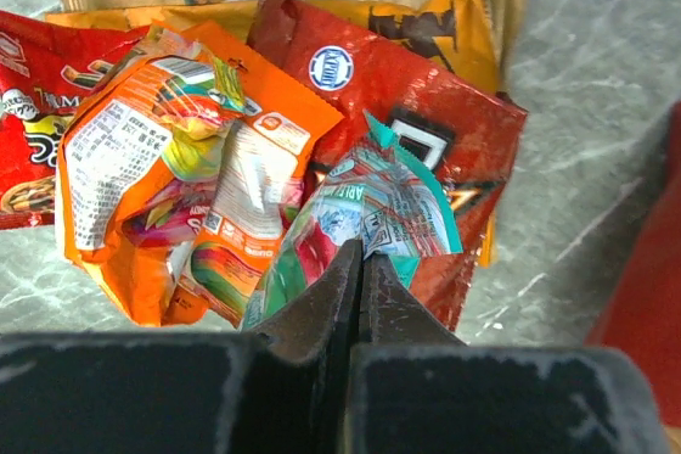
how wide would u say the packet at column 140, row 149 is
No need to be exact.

Around 3 in, I'd say.

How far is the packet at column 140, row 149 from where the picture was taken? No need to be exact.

The packet at column 140, row 149 sits about 8 in away.

